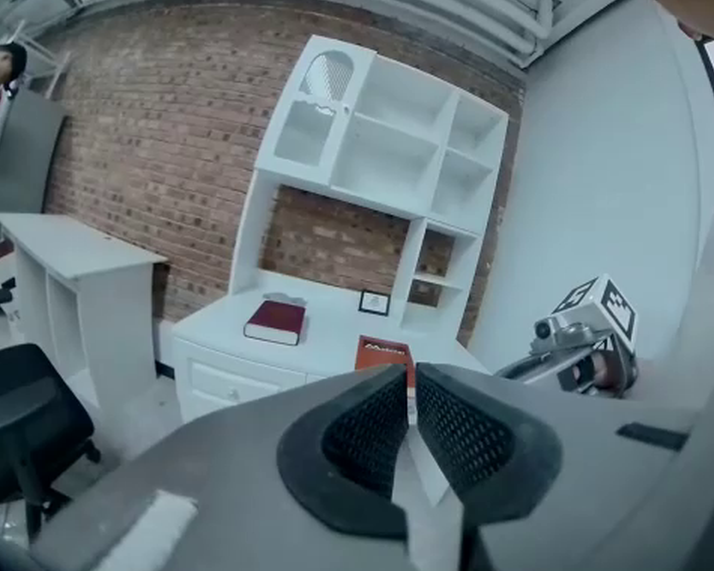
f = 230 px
From the lens, the bright red book at 385,353 is about 68.3 cm away.
The bright red book at 385,353 lies at a distance from point 445,441 of about 61.8 cm.
A straight line from point 451,66 to the dark red book at 275,320 would be 166.5 cm long.
The real-world distance between point 481,149 and point 429,104 is approximately 36.2 cm.
